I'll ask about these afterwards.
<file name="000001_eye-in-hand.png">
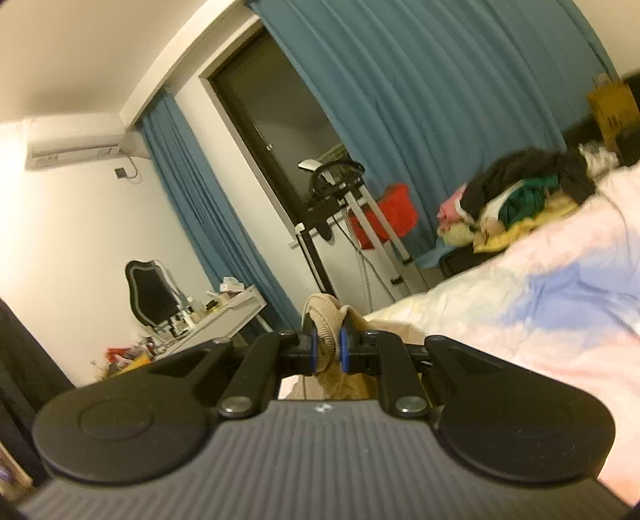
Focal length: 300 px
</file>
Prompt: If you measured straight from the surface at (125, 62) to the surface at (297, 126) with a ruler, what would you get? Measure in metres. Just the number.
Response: 1.37

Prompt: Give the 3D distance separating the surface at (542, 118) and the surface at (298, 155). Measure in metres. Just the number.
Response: 1.53

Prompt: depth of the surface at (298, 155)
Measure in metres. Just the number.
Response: 1.90

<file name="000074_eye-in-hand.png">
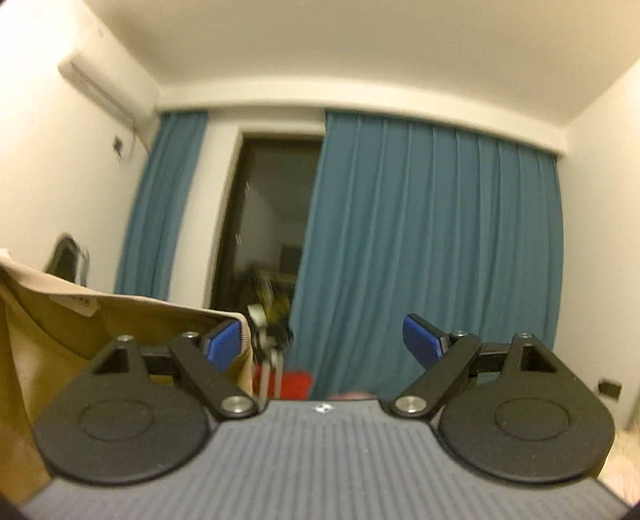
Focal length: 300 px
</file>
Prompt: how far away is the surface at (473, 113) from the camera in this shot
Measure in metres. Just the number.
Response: 1.65

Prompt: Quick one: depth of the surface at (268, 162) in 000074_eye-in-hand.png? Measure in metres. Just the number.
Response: 2.05

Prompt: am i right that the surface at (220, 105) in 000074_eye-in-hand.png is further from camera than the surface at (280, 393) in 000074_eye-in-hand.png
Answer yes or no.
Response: Yes

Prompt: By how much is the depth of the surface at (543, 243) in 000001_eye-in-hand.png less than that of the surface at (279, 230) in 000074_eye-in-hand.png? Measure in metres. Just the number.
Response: 1.54

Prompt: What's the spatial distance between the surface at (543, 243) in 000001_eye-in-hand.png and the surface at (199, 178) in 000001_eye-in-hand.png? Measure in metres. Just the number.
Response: 2.04

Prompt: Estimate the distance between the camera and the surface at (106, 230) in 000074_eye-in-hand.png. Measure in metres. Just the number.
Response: 1.67

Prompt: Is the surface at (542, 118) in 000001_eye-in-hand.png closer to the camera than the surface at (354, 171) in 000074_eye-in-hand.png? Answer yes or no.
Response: Yes

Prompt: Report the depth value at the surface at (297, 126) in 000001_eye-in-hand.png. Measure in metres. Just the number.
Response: 1.83

